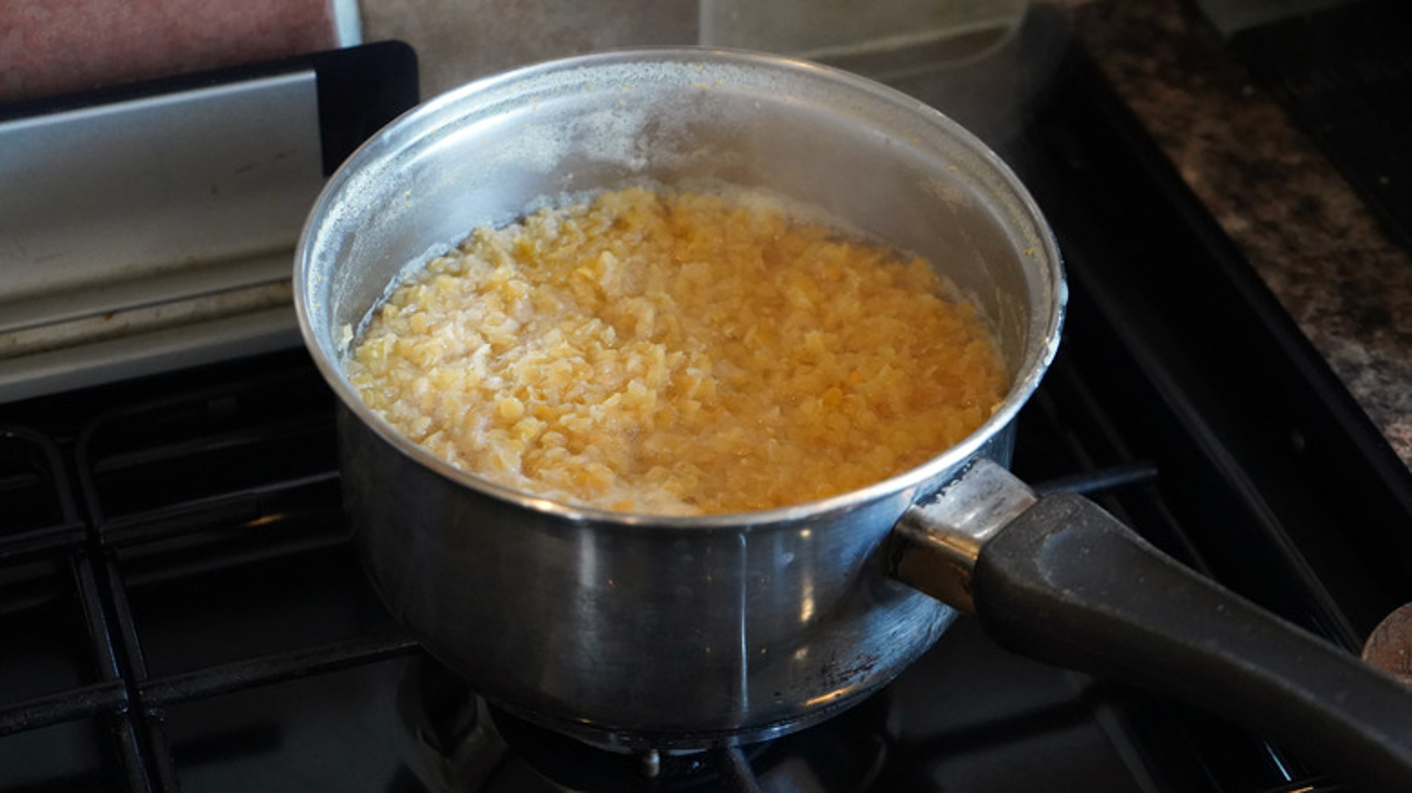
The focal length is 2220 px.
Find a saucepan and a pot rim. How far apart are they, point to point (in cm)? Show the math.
Saucepan: pixel (793, 563), depth ≈ 48.5 cm
Pot rim: pixel (750, 518), depth ≈ 46.6 cm
Gap in the image plane ≈ 1.5 cm
Depth gap = 48.5 - 46.6 = 1.9 cm
Distance = sqrt(gap in the image plane^2 + depth gap^2) = sqrt(1.5^2 + 1.9^2) = 2.4 cm
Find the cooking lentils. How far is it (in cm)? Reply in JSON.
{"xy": [677, 357], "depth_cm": 59.2}
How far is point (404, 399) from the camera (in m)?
0.58
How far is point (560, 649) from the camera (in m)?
0.50
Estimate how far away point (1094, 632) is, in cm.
47.0
